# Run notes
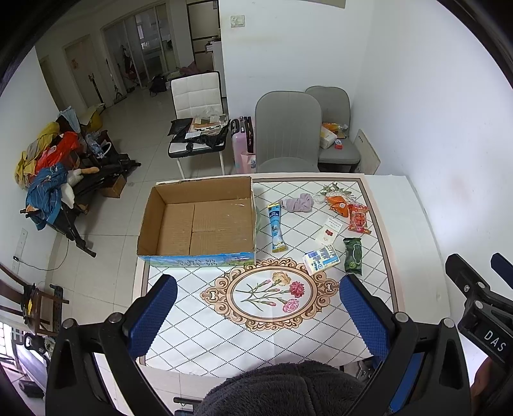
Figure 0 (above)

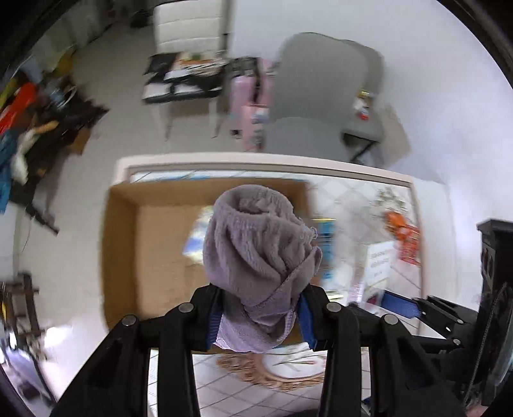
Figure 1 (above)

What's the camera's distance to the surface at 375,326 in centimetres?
6.0 cm
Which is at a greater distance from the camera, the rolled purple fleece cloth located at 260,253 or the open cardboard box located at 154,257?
the open cardboard box
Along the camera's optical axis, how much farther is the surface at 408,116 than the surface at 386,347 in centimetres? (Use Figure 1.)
70.6 cm
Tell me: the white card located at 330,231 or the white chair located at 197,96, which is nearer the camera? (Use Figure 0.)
the white card
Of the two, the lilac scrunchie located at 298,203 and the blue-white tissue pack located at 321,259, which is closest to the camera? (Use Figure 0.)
the blue-white tissue pack
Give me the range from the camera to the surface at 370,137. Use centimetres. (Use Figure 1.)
96.8 cm
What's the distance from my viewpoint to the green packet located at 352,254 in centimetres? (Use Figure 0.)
53.1 cm
